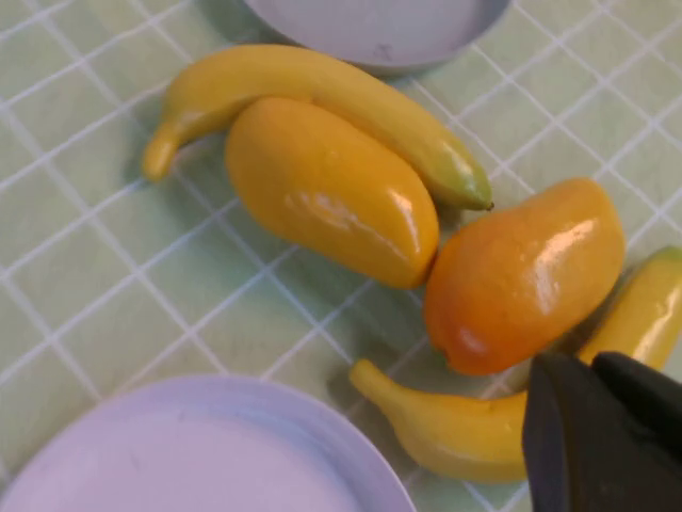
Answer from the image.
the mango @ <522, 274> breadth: 63 millimeters
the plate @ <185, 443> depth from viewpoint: 287 millimeters
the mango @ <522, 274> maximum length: 106 millimeters
